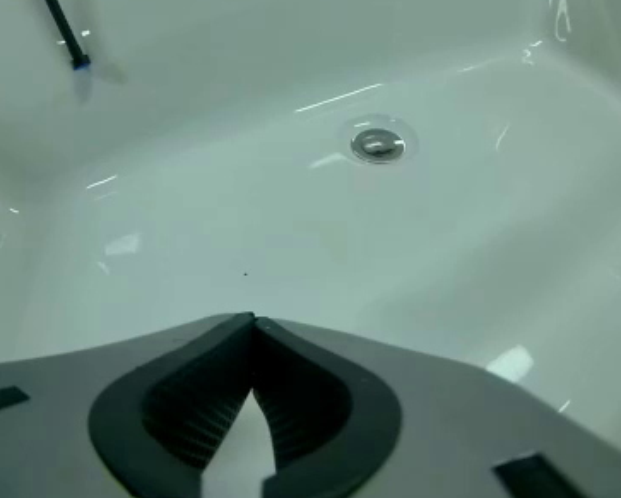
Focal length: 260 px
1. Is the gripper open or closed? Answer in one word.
Closed
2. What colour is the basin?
The basin is white.
3. Need to know if the chrome drain at (377, 144) is further from the camera than the surface at (283, 245). (yes/no)
Yes.
4. Please estimate how far the chrome drain at (377, 144) lies from the surface at (370, 17).
approx 18.8 centimeters
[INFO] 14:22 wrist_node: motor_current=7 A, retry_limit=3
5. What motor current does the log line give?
7 A
6. How much distance separates the camera from the surface at (366, 35)?
Close to 28.2 centimeters.
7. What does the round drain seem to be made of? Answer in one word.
Metal
